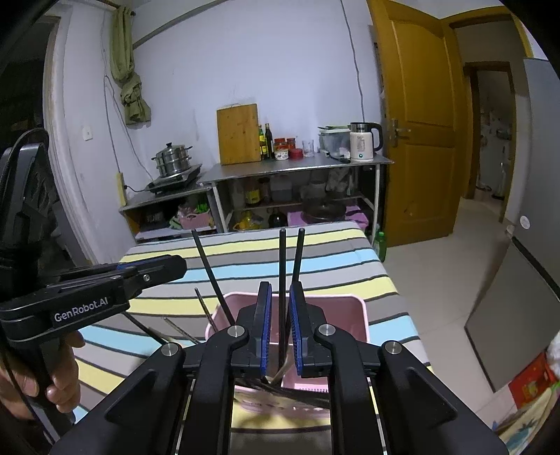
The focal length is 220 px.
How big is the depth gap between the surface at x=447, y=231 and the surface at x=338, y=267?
108.5cm
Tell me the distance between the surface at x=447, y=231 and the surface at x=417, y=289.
85.2cm
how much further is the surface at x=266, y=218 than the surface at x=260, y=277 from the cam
126.1cm
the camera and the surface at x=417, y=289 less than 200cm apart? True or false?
True
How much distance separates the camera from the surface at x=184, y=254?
56.4cm
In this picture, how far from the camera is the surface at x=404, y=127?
109.4cm
